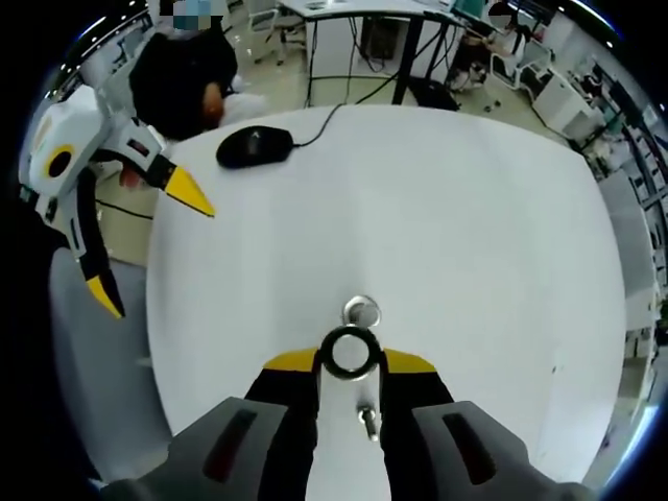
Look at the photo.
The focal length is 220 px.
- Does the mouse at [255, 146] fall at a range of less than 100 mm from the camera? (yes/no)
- no
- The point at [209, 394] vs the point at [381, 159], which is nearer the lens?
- the point at [209, 394]
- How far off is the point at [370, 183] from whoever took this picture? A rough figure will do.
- 261 mm
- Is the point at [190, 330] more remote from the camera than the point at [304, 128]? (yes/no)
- no
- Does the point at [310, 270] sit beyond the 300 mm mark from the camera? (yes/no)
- no
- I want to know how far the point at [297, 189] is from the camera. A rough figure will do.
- 256 mm
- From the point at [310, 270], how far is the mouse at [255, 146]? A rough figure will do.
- 176 mm
